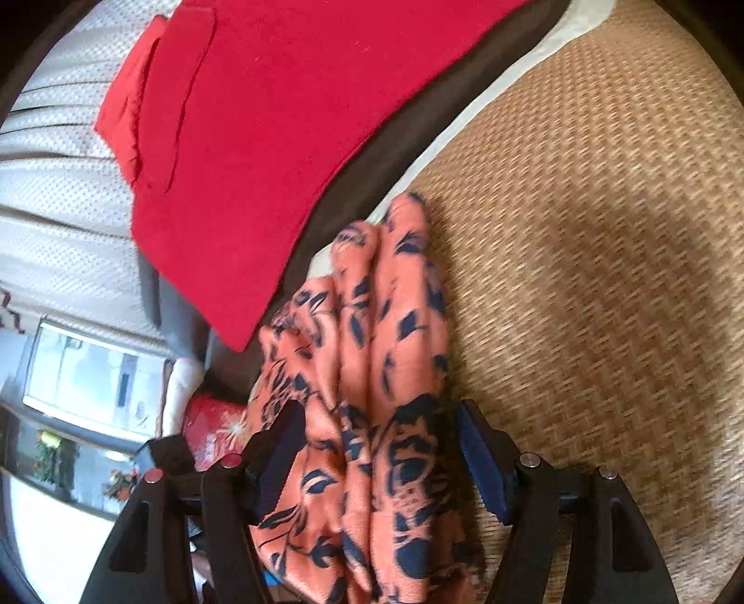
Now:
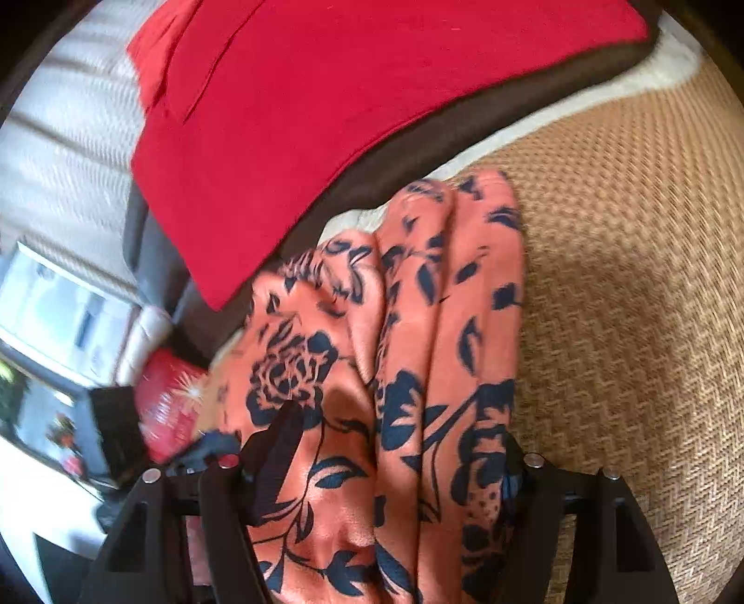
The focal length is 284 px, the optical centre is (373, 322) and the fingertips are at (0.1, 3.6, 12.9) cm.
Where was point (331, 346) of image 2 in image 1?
[307, 384]
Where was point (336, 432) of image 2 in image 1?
[316, 450]
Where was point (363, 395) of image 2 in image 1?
[330, 420]
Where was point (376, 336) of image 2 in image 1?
[336, 370]
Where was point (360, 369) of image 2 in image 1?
[325, 400]
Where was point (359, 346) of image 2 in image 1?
[323, 382]
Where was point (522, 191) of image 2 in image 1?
[449, 202]
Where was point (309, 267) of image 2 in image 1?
[289, 317]
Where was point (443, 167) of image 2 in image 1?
[394, 188]
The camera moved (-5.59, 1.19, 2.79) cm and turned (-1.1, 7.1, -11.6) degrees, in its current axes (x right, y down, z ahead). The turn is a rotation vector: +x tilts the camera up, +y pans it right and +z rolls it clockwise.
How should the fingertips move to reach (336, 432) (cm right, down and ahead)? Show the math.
Same point in image 1: (316, 450)
Lens distortion: too large to triangulate
Depth by eye ~ 11.7 cm
Right of the camera ~ -1.6 cm
Down from the camera ~ 4.8 cm
Offset = (right, down, depth) - fingertips = (-1.6, 4.8, 11.7) - (0.1, 3.6, 12.9) = (-1.7, 1.2, -1.2) cm
Is that point where the fingertips would close? yes
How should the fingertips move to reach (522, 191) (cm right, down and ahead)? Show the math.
Same point in image 1: (449, 202)
Lens distortion: too large to triangulate
Depth by eye ~ 16.2 cm
Right of the camera ~ 10.3 cm
Down from the camera ~ -9.1 cm
Offset = (right, down, depth) - fingertips = (10.3, -9.1, 16.2) - (0.1, 3.6, 12.9) = (10.2, -12.7, 3.3) cm
Is that point where the fingertips would close? no
